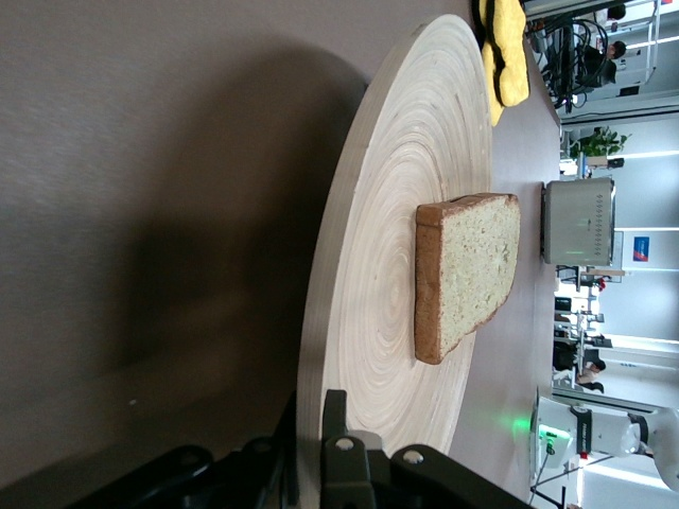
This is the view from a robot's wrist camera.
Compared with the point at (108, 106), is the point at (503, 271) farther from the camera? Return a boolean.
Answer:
true
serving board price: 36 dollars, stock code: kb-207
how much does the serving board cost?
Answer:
the serving board costs 36 dollars.
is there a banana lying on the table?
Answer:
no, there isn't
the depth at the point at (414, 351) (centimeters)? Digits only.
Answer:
28.6
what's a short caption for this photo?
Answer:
slice of bread on a round wooden board
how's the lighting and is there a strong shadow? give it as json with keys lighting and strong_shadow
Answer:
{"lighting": "bright in the background, dimmer up close", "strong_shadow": true}
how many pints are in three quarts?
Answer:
there are six pints in three quarts.
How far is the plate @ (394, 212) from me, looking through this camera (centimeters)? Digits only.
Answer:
23.4
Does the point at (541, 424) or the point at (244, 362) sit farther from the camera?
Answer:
point at (541, 424)
